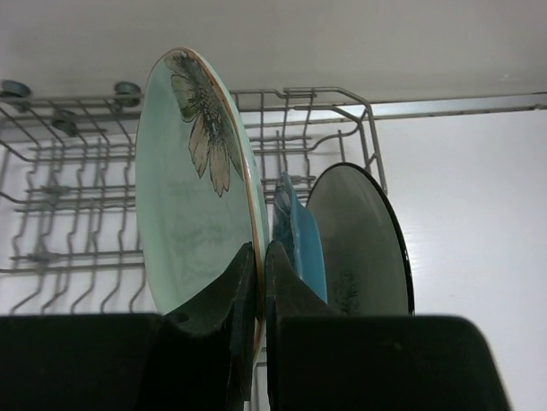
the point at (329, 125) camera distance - 48.9 centimetres
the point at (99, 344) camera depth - 3.2 centimetres
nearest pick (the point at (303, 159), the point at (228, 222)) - The point at (228, 222)
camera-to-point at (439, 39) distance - 42.6 centimetres
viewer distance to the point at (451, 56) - 45.4 centimetres
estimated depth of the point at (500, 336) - 39.7 centimetres
